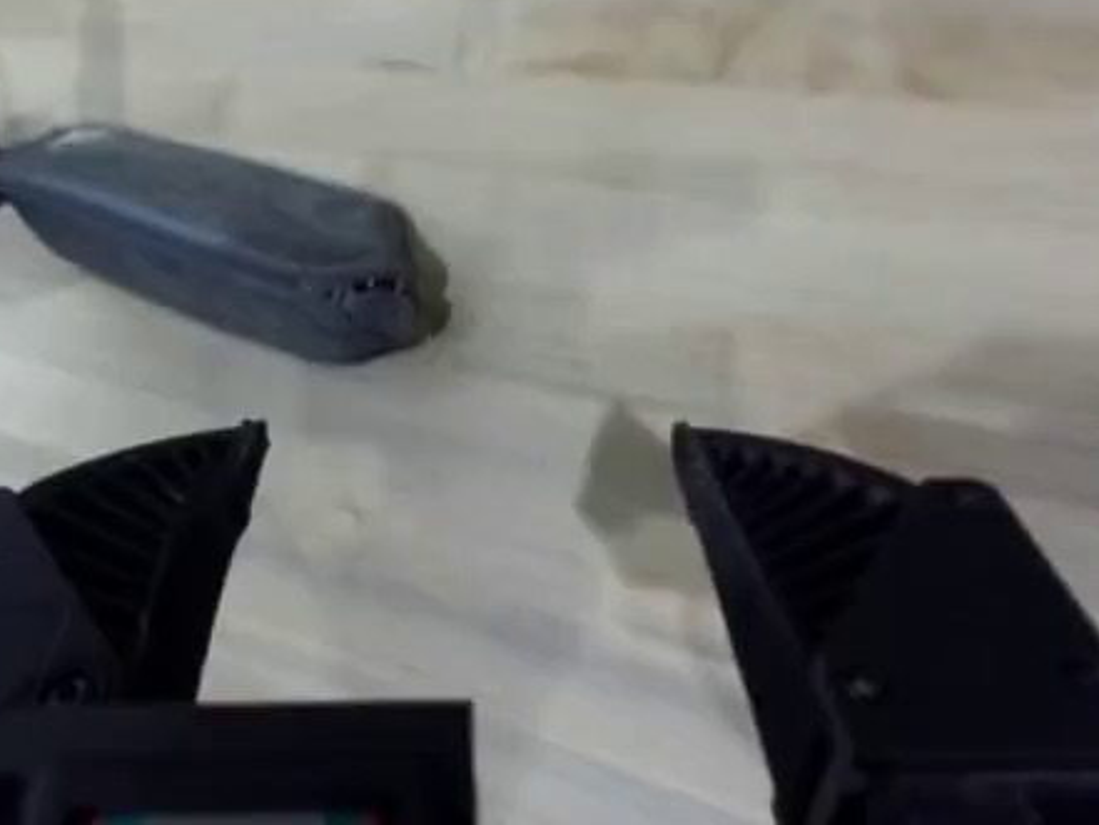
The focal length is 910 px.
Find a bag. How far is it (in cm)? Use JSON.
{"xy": [215, 235], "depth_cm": 35.6}
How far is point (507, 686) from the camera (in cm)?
39.4
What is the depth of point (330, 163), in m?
0.44
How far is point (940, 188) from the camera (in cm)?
33.4
